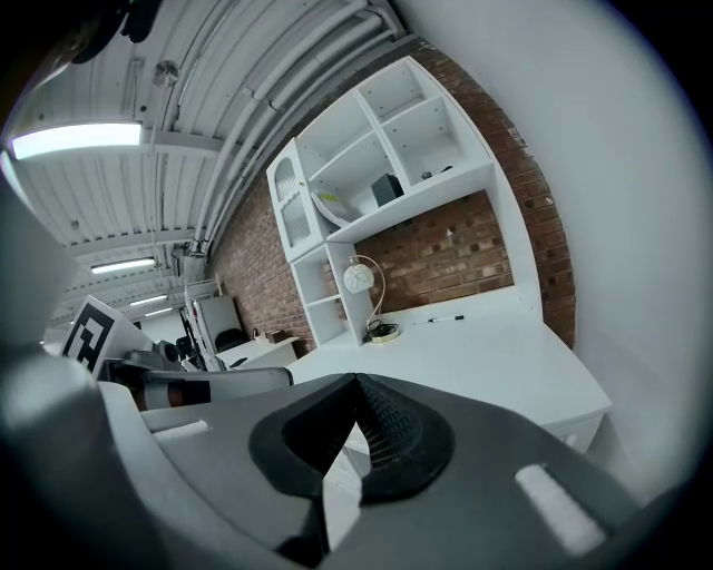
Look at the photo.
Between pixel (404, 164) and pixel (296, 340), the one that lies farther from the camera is pixel (296, 340).
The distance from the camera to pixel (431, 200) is 0.595 m.
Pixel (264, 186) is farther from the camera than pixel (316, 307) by 0.500 m.
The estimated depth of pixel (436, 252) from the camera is 0.775 m.
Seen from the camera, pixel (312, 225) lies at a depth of 0.738 m.
